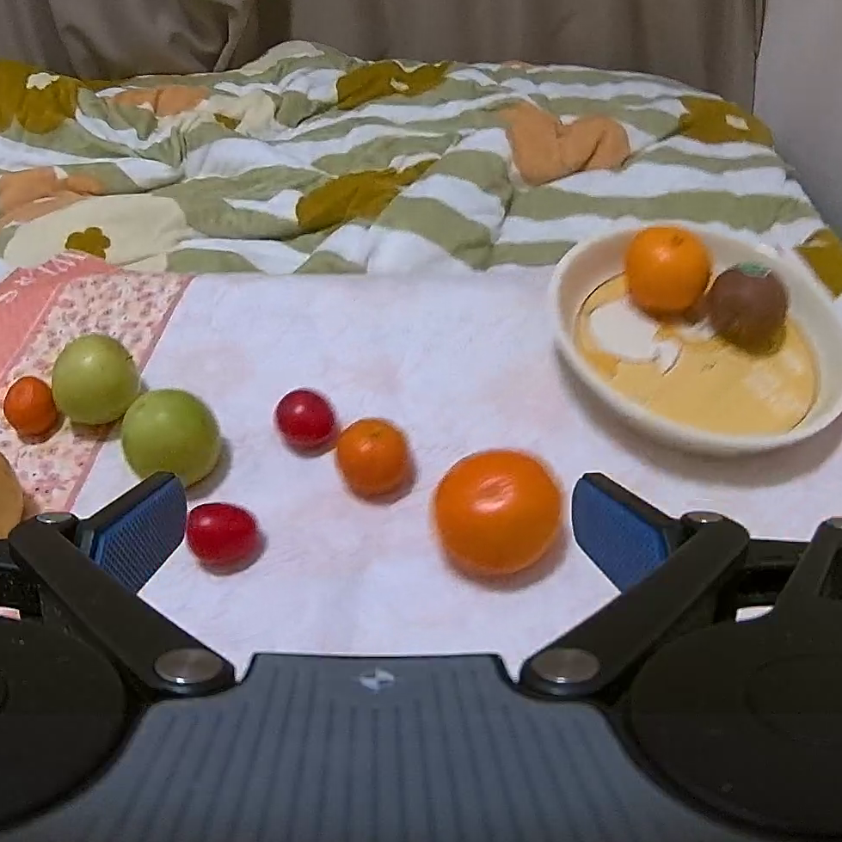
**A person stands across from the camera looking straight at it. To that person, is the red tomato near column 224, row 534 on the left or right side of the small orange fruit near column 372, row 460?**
right

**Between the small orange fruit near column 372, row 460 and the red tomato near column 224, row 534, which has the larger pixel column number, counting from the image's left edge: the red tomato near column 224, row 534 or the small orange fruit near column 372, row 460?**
the small orange fruit

